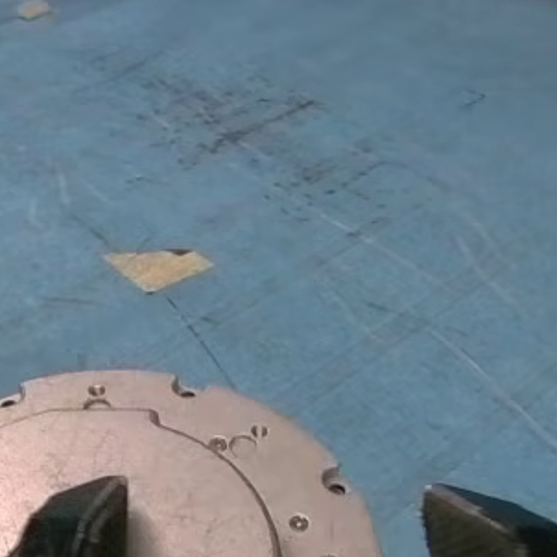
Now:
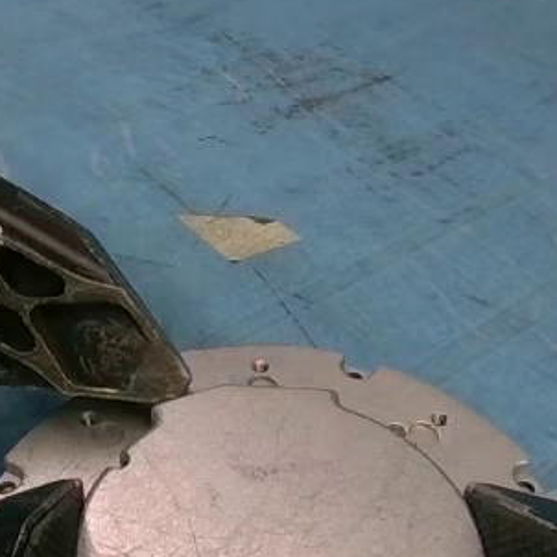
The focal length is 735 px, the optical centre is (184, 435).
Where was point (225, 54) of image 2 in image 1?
[161, 98]
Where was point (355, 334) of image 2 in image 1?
[256, 350]
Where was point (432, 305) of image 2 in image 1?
[332, 315]
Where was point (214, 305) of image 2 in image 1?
[129, 335]
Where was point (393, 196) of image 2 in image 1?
[306, 216]
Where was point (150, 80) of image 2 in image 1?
[88, 131]
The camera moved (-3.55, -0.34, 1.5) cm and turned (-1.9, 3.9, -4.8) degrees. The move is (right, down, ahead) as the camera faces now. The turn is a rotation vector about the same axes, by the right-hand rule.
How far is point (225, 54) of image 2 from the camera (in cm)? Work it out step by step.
In image 1: (161, 98)
Lens distortion: too large to triangulate
Estimated depth: about 29.2 cm
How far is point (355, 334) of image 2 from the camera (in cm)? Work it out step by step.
In image 1: (256, 350)
Lens distortion: small
With the camera's turn undone = (256, 350) rotated by (1.9, -3.9, 4.8) degrees = (214, 330)
Shift in x = 214 - 355 = -141 px
Pixels from centre = 214 - 184 = 30 px
Depth = (focal length * move right - pixels from centre * move ahead) / shift = (735 * (-3.55) - 30 * 1.5) / (-141) = (-2609.25 - 45) / (-141) = -2654.25 / (-141) = 18.8 cm
